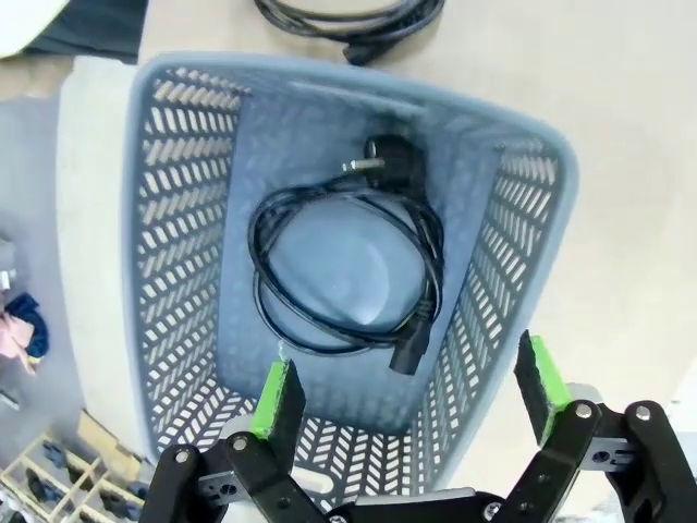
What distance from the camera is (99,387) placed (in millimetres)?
1804

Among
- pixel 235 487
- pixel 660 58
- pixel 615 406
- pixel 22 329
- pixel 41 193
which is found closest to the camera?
pixel 235 487

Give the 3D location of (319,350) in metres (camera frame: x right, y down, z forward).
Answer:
(-0.027, 0.073, 0.343)

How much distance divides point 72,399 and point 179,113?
2.532 meters

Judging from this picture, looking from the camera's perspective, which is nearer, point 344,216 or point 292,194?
point 292,194

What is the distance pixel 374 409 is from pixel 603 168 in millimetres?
294

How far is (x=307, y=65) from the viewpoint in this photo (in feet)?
0.508

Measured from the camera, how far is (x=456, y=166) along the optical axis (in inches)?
10.82

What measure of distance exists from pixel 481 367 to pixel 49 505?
3348 mm

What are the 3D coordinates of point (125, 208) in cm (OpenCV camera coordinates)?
(-12.7, -3.3, 19.8)

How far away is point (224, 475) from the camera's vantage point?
0.087 meters

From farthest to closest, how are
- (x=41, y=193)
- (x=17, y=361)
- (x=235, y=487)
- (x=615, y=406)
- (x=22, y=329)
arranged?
(x=17, y=361) → (x=22, y=329) → (x=41, y=193) → (x=615, y=406) → (x=235, y=487)

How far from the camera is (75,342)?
5.669 ft

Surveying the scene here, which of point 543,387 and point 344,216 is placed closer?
point 543,387

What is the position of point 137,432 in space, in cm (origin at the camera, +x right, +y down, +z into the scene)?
(-118.4, 91.5, 185.4)

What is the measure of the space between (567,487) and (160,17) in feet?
1.292

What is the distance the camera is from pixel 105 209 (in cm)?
140.6

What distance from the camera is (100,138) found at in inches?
51.12

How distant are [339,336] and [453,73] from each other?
22.7cm

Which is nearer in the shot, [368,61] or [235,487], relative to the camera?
[235,487]

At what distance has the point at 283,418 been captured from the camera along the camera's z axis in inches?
4.53

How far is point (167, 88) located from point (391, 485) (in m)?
0.347

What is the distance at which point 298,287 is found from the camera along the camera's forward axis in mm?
330
